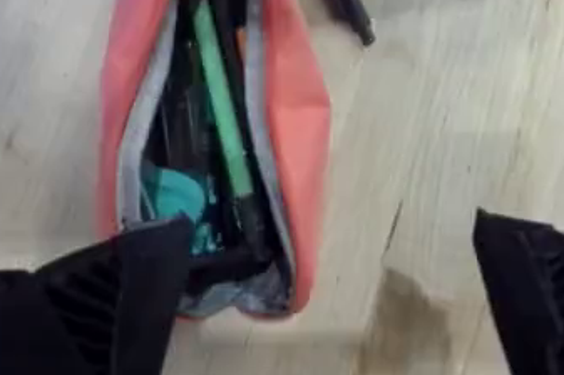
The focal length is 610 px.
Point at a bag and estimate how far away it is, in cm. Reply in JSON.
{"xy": [216, 123], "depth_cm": 30.7}
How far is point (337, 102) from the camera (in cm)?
35.4
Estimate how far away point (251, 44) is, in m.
0.262
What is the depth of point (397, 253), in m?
0.350
